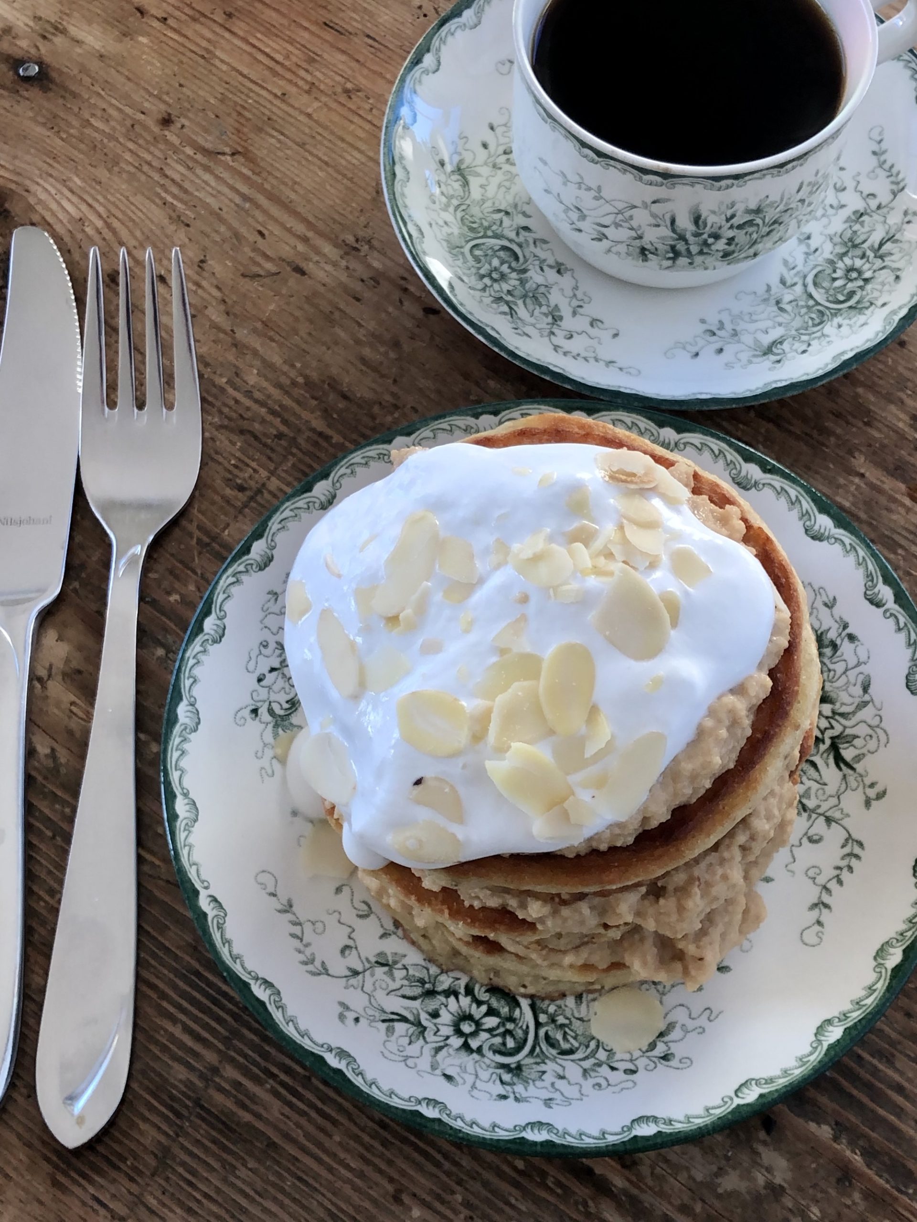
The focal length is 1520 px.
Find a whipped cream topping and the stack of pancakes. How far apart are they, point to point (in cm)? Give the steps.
Whipped cream topping: at (512, 645), depth ≈ 27.4 cm
Stack of pancakes: at (660, 853), depth ≈ 28.0 cm
Gap in the image plane ≈ 4.7 cm
Depth gap = 28.0 - 27.4 = 0.6 cm
Distance = √(gap in the image plane² + depth gap²) = √(4.7² + 0.6²) = 4.7 cm
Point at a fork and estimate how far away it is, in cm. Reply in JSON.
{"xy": [103, 827], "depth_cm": 33.5}
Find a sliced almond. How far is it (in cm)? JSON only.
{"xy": [409, 563], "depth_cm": 28.2}
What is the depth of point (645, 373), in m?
0.340
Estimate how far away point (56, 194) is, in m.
0.398
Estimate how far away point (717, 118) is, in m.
0.331
